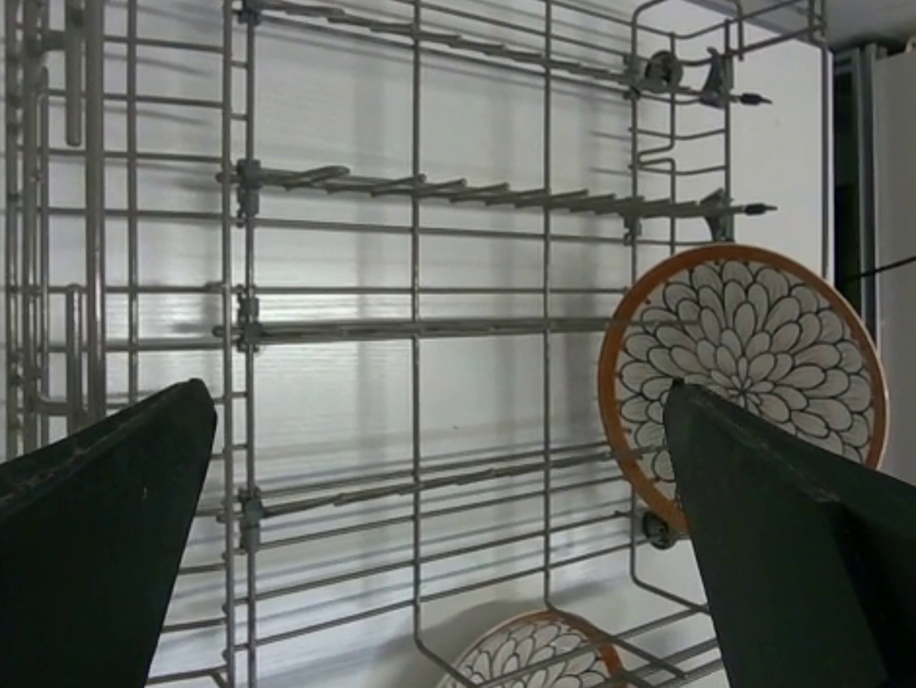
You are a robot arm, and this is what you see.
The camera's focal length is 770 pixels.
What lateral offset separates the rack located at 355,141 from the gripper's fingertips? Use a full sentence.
Laterally, the rack located at 355,141 lies away from the gripper tips by 6.5 centimeters to the left.
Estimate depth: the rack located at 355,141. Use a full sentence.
Along the camera's viewing axis, the rack located at 355,141 is 49.8 centimeters out.
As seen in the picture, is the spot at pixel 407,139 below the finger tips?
No.
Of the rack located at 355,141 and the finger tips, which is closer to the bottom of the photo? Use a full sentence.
The finger tips are nearer the bottom of the photo than the rack located at 355,141.
